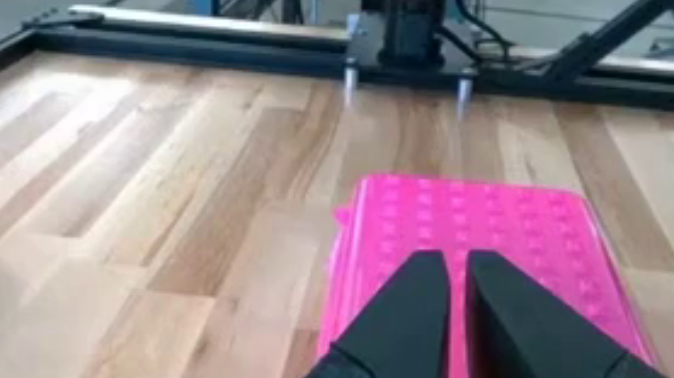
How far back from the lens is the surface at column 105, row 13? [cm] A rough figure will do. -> Estimated at 88 cm.
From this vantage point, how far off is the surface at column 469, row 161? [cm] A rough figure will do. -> Estimated at 60 cm.
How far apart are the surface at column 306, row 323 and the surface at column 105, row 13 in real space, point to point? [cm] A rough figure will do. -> Straight line: 59 cm.
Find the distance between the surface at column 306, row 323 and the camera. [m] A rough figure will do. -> Maybe 0.41 m.
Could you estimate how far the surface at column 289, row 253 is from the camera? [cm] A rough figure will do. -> It's 47 cm away.
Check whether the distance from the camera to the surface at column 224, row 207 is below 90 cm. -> yes
